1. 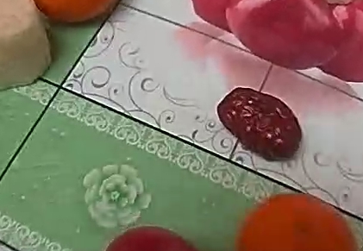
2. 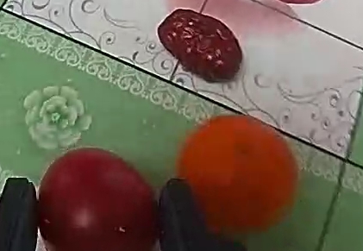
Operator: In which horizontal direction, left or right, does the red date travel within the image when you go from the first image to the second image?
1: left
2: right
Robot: 1
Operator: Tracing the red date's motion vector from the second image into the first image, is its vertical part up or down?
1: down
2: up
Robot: 1
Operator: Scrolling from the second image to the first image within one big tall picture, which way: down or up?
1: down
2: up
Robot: 2
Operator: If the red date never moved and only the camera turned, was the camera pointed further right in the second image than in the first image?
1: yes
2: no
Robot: 1
